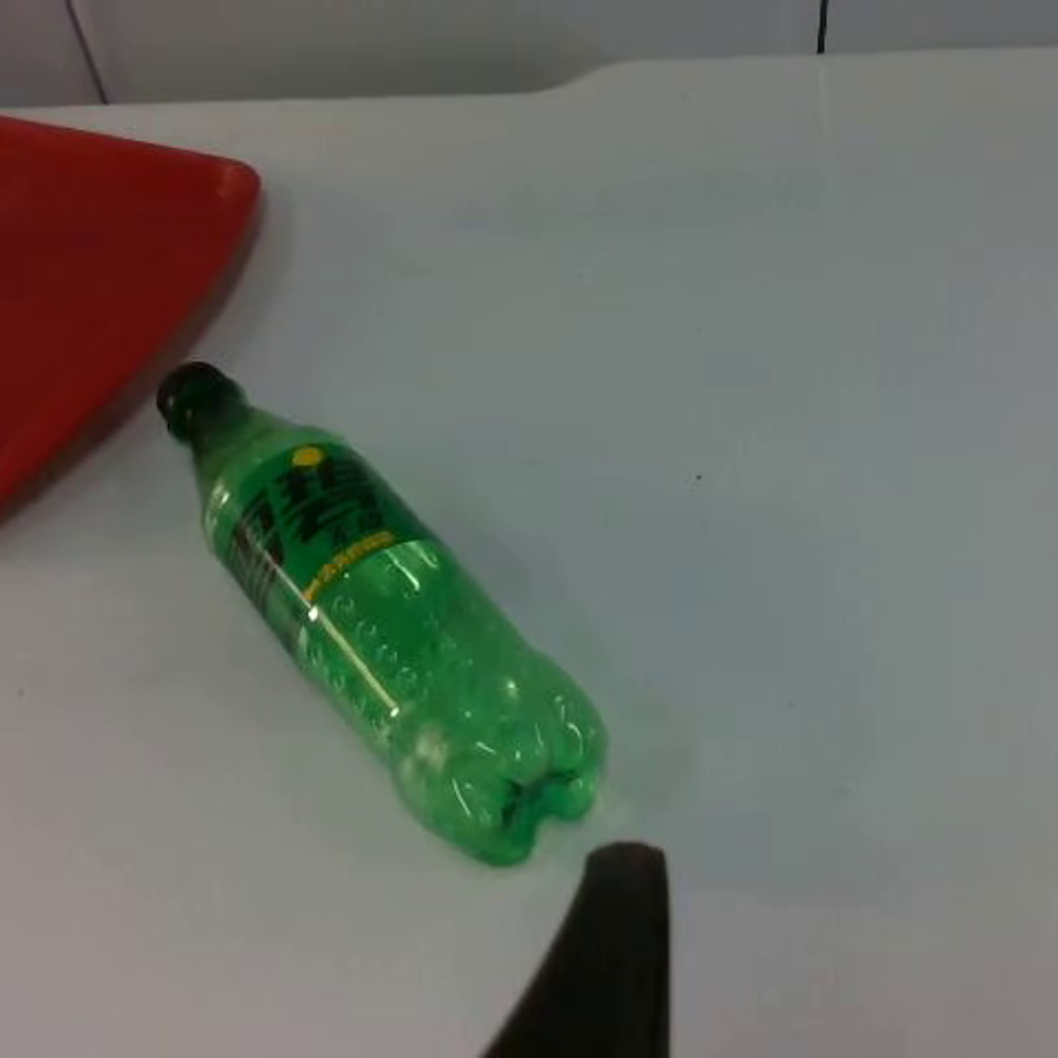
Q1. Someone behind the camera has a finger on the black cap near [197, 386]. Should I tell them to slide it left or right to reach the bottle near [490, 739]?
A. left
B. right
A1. B.

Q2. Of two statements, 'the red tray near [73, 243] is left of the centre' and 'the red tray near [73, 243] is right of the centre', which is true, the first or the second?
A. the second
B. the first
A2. B.

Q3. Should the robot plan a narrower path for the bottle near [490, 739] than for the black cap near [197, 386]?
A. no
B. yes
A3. A.

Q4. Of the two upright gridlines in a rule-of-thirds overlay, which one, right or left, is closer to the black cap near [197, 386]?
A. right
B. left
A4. B.

